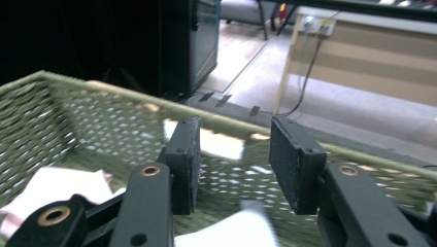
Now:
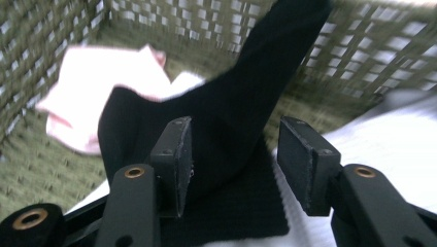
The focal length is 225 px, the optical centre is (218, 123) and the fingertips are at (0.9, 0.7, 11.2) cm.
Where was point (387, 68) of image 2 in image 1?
[237, 186]
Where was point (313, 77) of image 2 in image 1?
[205, 193]
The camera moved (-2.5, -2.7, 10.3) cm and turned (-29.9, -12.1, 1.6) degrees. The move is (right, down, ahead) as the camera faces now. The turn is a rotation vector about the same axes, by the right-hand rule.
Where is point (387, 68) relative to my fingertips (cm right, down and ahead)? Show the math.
Match in image 1: (237, 186)
Lens distortion: small
Corrected for the turn = (237, 186) rotated by (29.9, 12.1, -1.6) degrees = (287, 64)
Disparity in x = 287 - 387 = -100 px
Pixels from centre = 287 - 218 = 69 px
Depth = (focal length * move right - pixels from centre * move ahead) / disparity = (225 * (-2.5) - 69 * 10.3) / (-100) = (-562.5 - 710.7) / (-100) = -1273.2 / (-100) = 12.7 cm
Right of the camera ≈ 9.7 cm
Down from the camera ≈ -3.1 cm
Offset = (right, down, depth) - fingertips = (9.7, -3.1, 12.7) - (0.9, 0.7, 11.2) = (8.8, -3.8, 1.5) cm
If I closed now, would that point be between the fingertips? no
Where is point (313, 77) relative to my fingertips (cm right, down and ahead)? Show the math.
Match in image 1: (205, 193)
Lens distortion: small
Corrected for the turn = (205, 193) rotated by (29.9, 12.1, -1.6) degrees = (254, 72)
Disparity in x = 254 - 313 = -59 px
Pixels from centre = 254 - 218 = 36 px
Depth = (focal length * move right - pixels from centre * move ahead) / disparity = (225 * (-2.5) - 36 * 10.3) / (-59) = (-562.5 - 370.8) / (-59) = -933.3 / (-59) = 15.8 cm
Right of the camera = (x - centre x) * depth / focal length = (313 - 218) * 15.8 / 225 = 6.7 cm
Down from the camera = (y - centre y) * depth / focal length = (77 - 123) * 15.8 / 225 = -3.2 cm
Offset = (right, down, depth) - fingertips = (6.7, -3.2, 15.8) - (0.9, 0.7, 11.2) = (5.8, -3.9, 4.6) cm
If I closed now, would that point be between the fingertips? no
